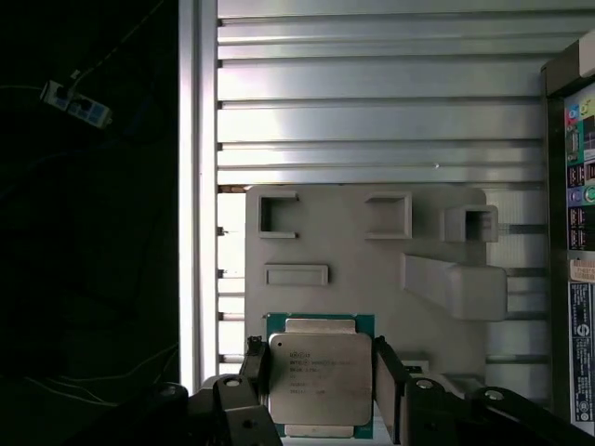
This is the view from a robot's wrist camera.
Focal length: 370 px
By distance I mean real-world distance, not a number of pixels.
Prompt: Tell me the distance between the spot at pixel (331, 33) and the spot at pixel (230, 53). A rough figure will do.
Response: 10 cm

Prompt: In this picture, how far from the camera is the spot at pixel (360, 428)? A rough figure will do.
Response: 15 cm

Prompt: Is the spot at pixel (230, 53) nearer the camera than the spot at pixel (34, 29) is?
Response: Yes

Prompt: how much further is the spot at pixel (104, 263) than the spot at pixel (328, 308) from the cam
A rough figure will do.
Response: 85 cm

